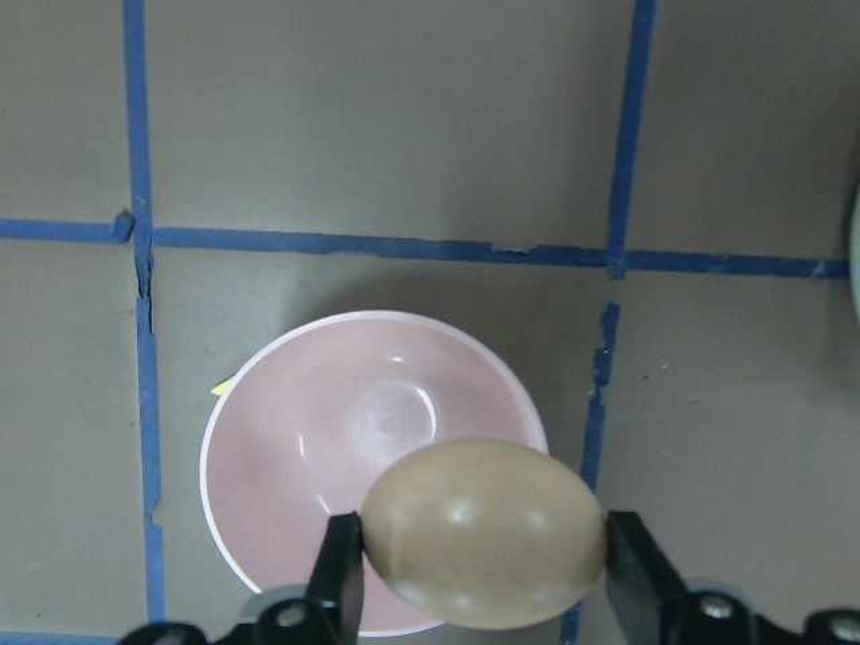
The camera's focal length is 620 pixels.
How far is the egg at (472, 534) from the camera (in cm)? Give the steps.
True size ≈ 5.6 cm
Opposite edges: (363, 534), (605, 534)
Size in pixels = 605 − 363 = 242 px
Distance = focal length × true size ÷ size in pixels = 620 × 5.6 ÷ 242 = 14.3 cm
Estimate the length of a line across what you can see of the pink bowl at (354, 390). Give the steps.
True size ≈ 13.8 cm
Opposite edges: (204, 507), (490, 352)
Size in pixels = √((490 − 204)² + (507 − 352)²) = 325 px
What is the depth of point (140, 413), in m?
0.330
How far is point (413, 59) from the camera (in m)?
0.293
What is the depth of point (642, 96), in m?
0.298
